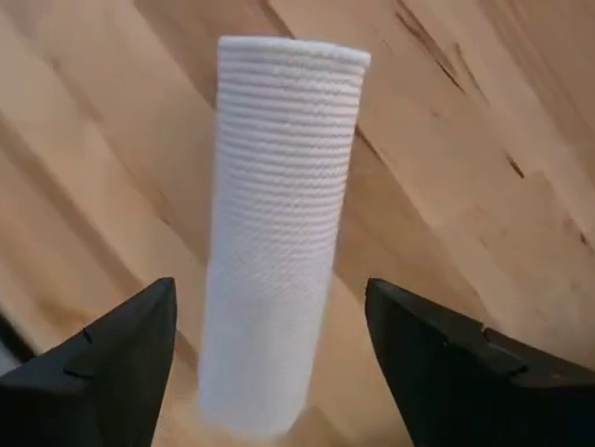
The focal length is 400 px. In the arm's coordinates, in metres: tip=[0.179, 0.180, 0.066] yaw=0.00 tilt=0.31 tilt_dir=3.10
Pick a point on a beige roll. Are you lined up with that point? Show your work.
Beige roll: at (275, 224)
Spot straight below the gripper: (306, 233)
Gap right in the image ~ -0.011 m
Gap up in the image ~ 0.004 m
Image right, in the arm's axes = (cos(yaw), sin(yaw)) = (cos(0.00), sin(0.00)) = (1.000, 0.000)
Image up, in the arm's axes = (-sin(yaw), cos(yaw)) = (0.000, 1.000)
Move = gap right * image right + gap up * image up = -0.011 * (1.000, 0.000) + 0.004 * (0.000, 1.000) = (-0.011, 0.004) m
New position = tip + move = (0.179, 0.180) + (-0.011, 0.004) = (0.168, 0.184) m
Distance to move = sqrt((-0.011)**2 + 0.004**2) = 0.012 m
Lined up (within 0.02 m)? 0.012 < 0.02, so yes
